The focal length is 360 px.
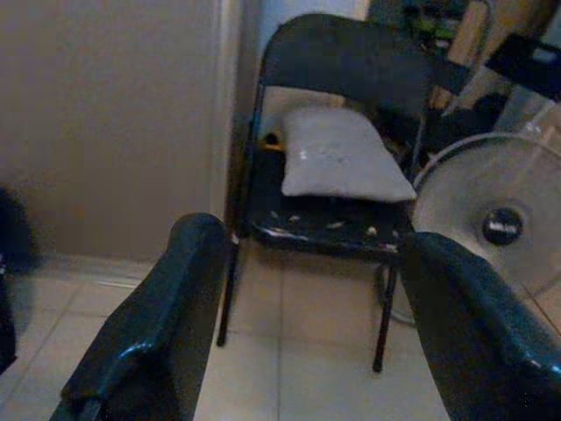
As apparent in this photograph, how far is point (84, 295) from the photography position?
2.985 ft

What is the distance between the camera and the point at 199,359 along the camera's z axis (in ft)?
0.254

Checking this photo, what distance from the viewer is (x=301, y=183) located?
2.406 feet

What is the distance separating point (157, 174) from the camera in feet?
2.553

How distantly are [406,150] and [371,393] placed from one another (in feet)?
1.941

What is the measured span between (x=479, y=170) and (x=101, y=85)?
872 mm

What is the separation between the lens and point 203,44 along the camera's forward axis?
615 mm

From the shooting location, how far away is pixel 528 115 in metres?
1.036

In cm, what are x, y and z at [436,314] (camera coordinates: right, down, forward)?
(3.6, 2.4, 8.3)

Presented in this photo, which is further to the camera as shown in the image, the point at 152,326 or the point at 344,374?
the point at 344,374

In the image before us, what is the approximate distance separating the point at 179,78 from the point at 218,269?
642mm

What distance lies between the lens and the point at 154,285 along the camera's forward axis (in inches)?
2.72

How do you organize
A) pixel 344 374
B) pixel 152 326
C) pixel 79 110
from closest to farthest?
pixel 152 326
pixel 79 110
pixel 344 374

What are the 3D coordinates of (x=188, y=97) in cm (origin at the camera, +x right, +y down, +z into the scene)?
(-18.1, -21.9, 67.2)

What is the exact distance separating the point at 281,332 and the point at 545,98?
96.8 centimetres

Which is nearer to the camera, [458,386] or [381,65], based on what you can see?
[458,386]

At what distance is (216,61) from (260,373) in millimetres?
680

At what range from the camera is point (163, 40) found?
0.614 metres

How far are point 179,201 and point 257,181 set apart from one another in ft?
0.614

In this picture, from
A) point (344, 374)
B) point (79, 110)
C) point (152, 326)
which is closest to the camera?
point (152, 326)

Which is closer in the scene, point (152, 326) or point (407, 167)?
point (152, 326)

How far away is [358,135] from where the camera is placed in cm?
83.1

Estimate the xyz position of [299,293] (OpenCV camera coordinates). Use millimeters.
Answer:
(46, 232, 1033)
